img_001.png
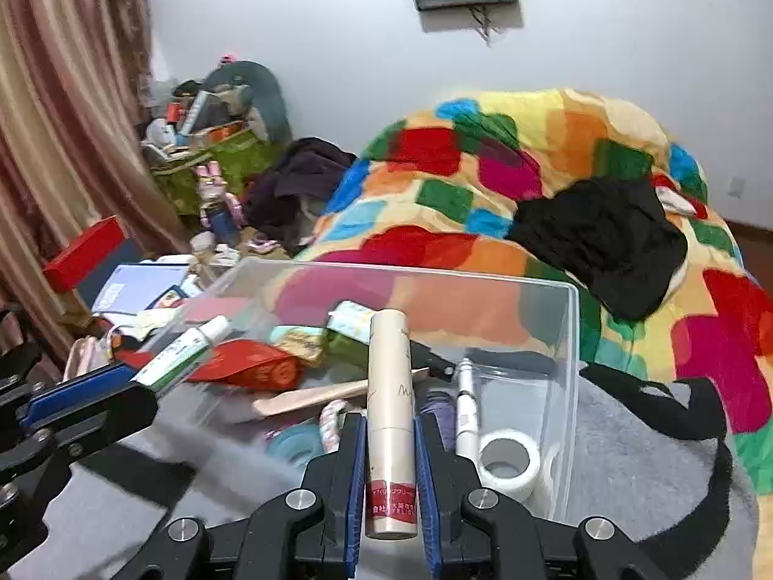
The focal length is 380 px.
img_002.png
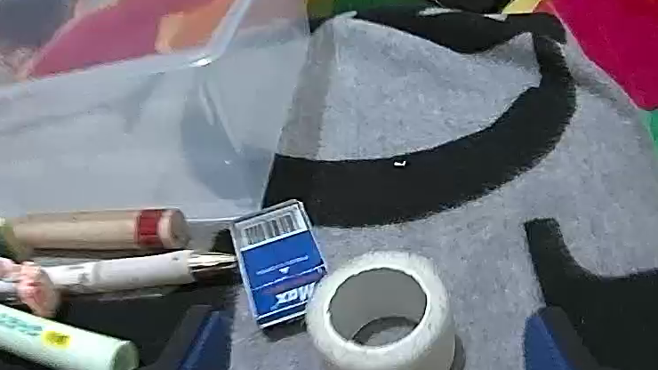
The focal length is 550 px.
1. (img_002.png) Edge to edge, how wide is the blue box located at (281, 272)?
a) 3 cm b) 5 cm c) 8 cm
a) 3 cm
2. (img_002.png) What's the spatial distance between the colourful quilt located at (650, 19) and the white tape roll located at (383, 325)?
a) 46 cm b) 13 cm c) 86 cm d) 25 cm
a) 46 cm
